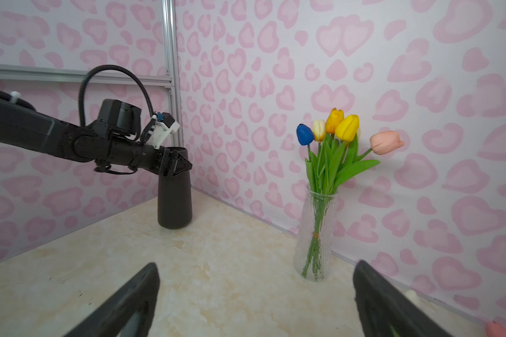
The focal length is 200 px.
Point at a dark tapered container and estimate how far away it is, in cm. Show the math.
Pixel: (174, 192)
Edges: (175, 176), (175, 228)
Span in pixels = 228 - 176 = 52 px
Physical span ~ 14.7 cm
Depth = focal length * physical span / span in pixels = 200 * 14.7 / 52 = 56.5 cm
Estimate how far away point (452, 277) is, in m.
0.420
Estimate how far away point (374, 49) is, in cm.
42.1
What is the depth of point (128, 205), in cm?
75.7
